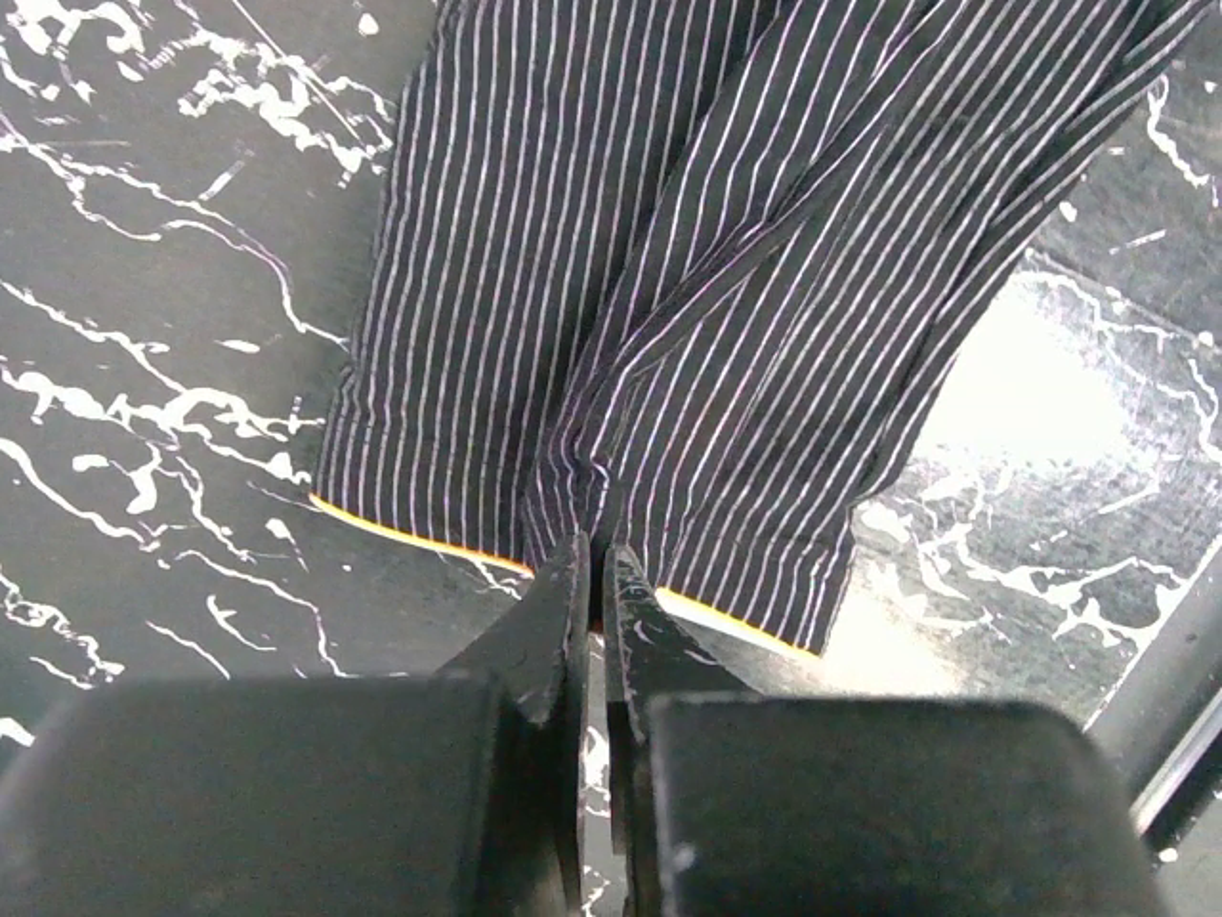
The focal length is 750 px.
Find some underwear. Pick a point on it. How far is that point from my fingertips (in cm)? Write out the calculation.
Where the fingertips would meet: at (604, 562), depth ≈ 14.9 cm
Underwear: at (694, 247), depth ≈ 20.2 cm
Ahead = object depth − fingertip depth = 20.2 − 14.9 = 5.3 cm
Right of the fingertips ≈ 2.4 cm
Down from the fingertips ≈ -7.8 cm
Distance = √(ahead² + right² + down²) = √(5.3² + 2.4² + (-7.8)²) = 9.7 cm
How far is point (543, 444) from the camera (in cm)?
21.9
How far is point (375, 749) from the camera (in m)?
0.038
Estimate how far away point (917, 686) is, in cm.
23.1
